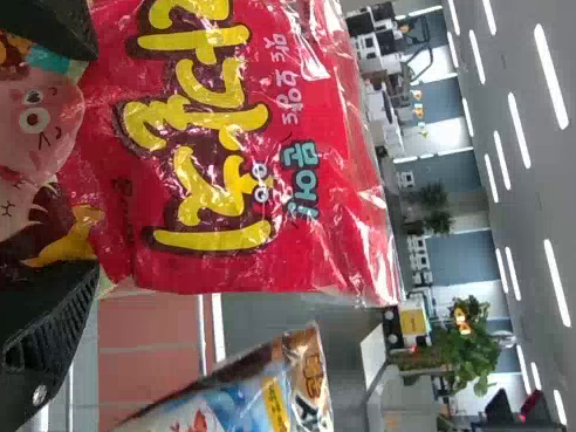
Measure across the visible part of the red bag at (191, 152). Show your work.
Real size ≈ 11.2 cm
Edges: (59, 178), (366, 119)
Size in pixels = √((366 - 59)² + (178 - 119)²) = 313 px
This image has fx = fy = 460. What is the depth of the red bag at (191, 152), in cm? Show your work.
Distance from the camera = focal length × real size / size in pixels = 460 × 11.2 / 313 = 16.5 cm
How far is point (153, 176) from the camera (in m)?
0.152
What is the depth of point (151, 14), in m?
0.169
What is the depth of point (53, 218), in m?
0.154
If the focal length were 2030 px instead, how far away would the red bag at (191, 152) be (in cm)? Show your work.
Distance from the camera = focal length × real size / size in pixels = 2030 × 11.2 / 313 = 72.6 cm
